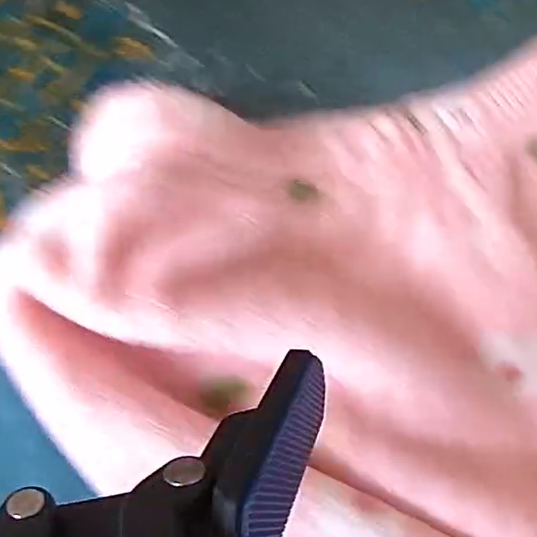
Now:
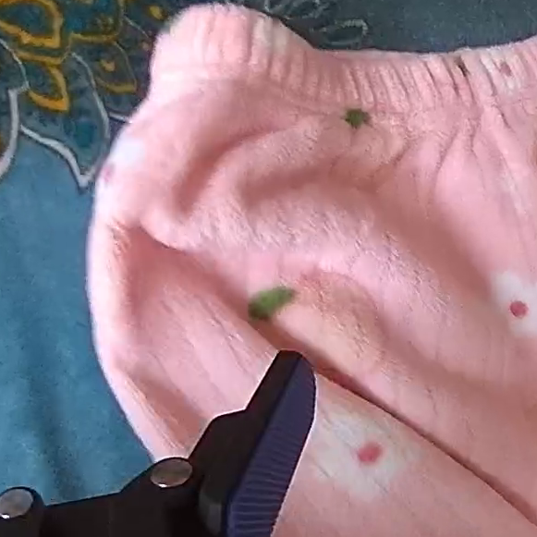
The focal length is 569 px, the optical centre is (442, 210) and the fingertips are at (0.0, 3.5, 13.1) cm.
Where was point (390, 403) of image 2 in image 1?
[376, 487]
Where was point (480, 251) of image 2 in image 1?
[459, 316]
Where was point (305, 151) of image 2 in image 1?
[246, 233]
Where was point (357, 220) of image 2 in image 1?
[313, 302]
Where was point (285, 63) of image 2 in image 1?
[215, 145]
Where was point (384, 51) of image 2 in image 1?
[327, 112]
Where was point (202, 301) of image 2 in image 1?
[153, 409]
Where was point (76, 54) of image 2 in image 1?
[5, 165]
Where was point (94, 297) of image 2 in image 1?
[54, 423]
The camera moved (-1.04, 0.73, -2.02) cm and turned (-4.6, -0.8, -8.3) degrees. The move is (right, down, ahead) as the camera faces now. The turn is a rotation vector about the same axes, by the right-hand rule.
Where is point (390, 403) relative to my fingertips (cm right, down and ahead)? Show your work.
Match in image 1: (376, 487)
Lens distortion: too large to triangulate
Estimated depth ≈ 19.4 cm
Right of the camera ≈ -1.9 cm
Down from the camera ≈ 6.9 cm
Offset = (right, down, depth) - fingertips = (-1.9, 6.9, 19.4) - (0.0, 3.5, 13.1) = (-1.9, 3.4, 6.3) cm
Is that point where the fingertips would close? no
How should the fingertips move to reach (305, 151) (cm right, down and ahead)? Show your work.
Match in image 1: (246, 233)
Lens distortion: too large to triangulate
Estimated depth ≈ 19.3 cm
Right of the camera ≈ -4.8 cm
Down from the camera ≈ -2.1 cm
Offset = (right, down, depth) - fingertips = (-4.8, -2.1, 19.3) - (0.0, 3.5, 13.1) = (-4.8, -5.6, 6.2) cm
Is that point where the fingertips would close? no
